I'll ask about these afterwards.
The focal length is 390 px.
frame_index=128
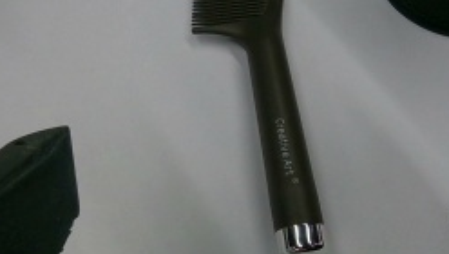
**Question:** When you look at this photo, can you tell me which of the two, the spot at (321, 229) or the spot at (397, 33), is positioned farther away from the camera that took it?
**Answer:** the spot at (397, 33)

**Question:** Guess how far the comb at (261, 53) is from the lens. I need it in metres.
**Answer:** 0.183 meters

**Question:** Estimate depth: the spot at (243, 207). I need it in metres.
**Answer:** 0.166 meters

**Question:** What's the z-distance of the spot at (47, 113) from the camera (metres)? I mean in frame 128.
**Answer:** 0.184 meters

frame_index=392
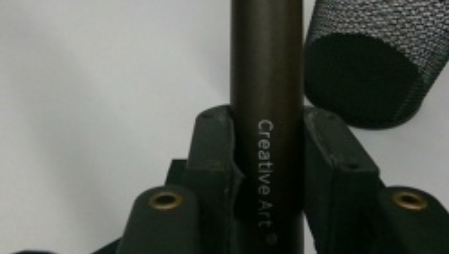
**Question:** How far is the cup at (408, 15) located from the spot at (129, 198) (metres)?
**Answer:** 0.159 meters

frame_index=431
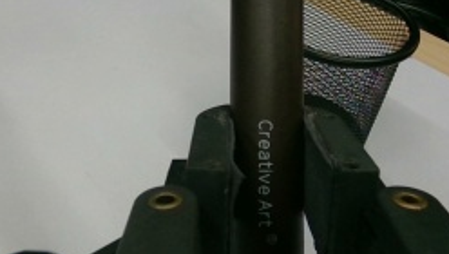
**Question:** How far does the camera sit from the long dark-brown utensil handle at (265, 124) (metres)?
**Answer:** 0.080 meters

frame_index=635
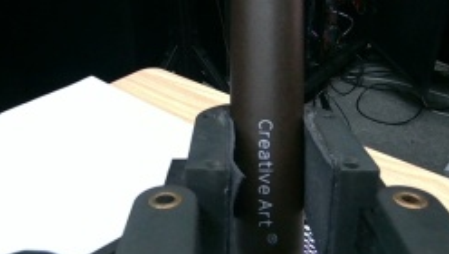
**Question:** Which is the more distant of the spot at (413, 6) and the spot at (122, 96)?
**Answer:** the spot at (413, 6)

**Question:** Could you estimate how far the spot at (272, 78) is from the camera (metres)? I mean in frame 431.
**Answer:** 0.079 meters

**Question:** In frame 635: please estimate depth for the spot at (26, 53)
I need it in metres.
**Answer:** 1.125 meters

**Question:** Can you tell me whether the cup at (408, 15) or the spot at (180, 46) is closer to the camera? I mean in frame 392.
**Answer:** the cup at (408, 15)

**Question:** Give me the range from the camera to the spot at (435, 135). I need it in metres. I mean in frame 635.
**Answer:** 1.441 meters

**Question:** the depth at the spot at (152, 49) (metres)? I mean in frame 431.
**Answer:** 0.355 meters

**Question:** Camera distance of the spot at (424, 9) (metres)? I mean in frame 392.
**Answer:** 0.167 meters

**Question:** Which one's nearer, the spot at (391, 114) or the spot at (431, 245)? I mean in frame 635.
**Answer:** the spot at (431, 245)

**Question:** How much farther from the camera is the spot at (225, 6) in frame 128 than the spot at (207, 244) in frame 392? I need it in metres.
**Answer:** 0.130 meters

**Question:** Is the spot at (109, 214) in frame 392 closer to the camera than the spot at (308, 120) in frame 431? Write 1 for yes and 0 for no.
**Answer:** 0

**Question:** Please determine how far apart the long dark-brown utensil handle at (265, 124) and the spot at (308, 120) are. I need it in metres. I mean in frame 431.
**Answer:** 0.012 meters

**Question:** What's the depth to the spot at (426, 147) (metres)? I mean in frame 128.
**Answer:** 0.179 meters

